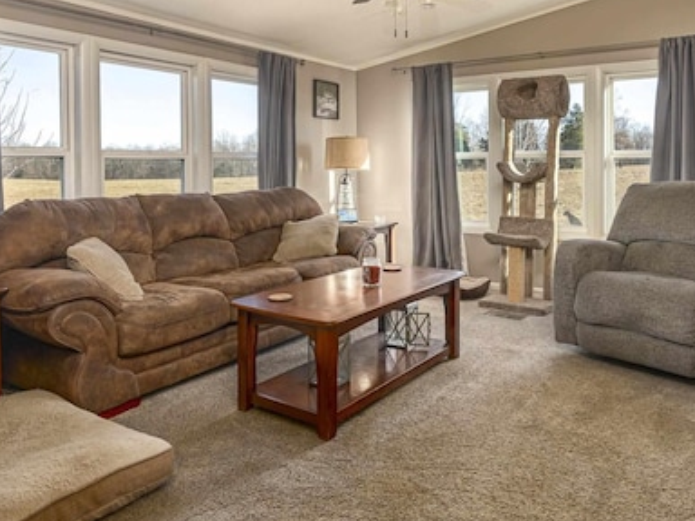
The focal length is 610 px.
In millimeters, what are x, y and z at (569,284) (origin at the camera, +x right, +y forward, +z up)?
(1287, 3473, -141)

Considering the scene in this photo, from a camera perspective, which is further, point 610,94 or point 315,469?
point 610,94

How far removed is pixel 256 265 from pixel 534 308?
86.0 inches

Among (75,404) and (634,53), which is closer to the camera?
(75,404)

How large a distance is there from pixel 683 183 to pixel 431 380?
1.99 m

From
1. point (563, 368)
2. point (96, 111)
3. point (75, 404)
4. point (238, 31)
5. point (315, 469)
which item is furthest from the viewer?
point (238, 31)

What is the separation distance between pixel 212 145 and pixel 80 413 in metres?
2.88

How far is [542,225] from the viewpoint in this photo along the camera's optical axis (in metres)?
5.05

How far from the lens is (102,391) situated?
111 inches

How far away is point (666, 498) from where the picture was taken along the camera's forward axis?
6.53ft

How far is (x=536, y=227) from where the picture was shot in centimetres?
507

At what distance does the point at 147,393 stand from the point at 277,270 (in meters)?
1.20

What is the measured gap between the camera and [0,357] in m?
3.02

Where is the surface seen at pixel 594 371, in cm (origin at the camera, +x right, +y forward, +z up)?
(135, 326, -60)

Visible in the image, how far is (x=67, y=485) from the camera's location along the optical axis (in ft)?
6.39

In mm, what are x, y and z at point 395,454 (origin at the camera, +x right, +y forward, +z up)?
(192, 2391, -757)

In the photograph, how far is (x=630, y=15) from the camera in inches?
185

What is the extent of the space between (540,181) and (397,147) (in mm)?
1496

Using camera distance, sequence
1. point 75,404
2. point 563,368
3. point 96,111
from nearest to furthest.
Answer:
1. point 75,404
2. point 563,368
3. point 96,111

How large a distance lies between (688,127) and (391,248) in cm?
264

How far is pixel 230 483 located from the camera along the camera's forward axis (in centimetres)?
221

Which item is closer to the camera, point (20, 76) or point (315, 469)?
point (315, 469)

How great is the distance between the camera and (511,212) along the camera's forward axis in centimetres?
540
